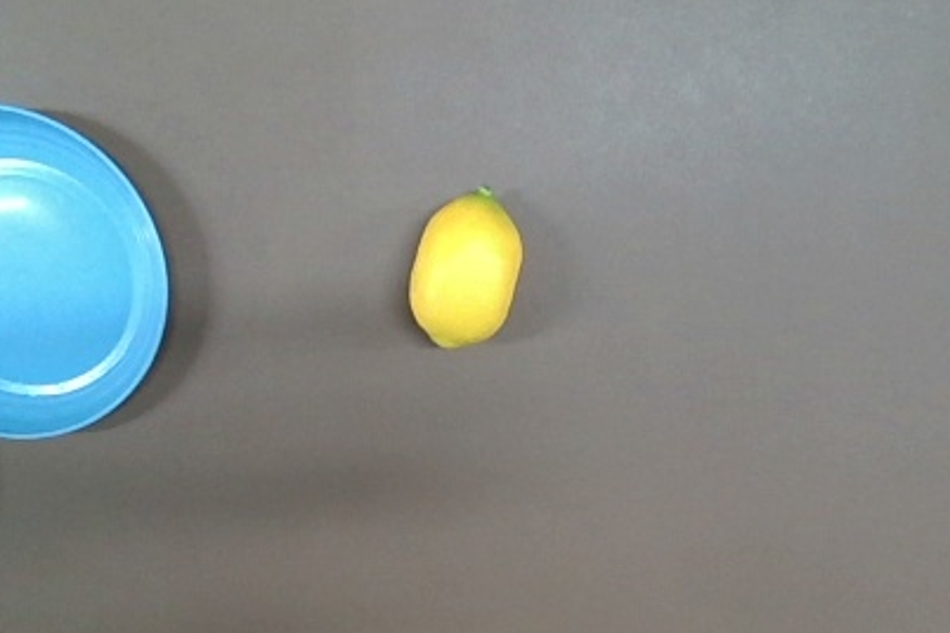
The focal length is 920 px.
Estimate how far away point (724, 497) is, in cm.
59.5
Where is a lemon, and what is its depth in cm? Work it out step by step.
Location: (464, 272)
Endpoints: (448, 345), (485, 187)
Size in pixels = sqrt((485 - 448)^2 + (345 - 187)^2) = 162 px
Real size: about 9.4 cm
Distance = focal length * real size / size in pixels = 920 * 9.4 / 162 = 53.4 cm
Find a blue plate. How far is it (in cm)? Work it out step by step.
Location: (3, 270)
Endpoints: (1, 107), (1, 435)
Size in pixels = 435 - 107 = 328 px
Real size: about 19.6 cm
Distance = focal length * real size / size in pixels = 920 * 19.6 / 328 = 55.0 cm
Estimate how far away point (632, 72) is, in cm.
53.0
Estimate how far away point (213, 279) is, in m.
0.565
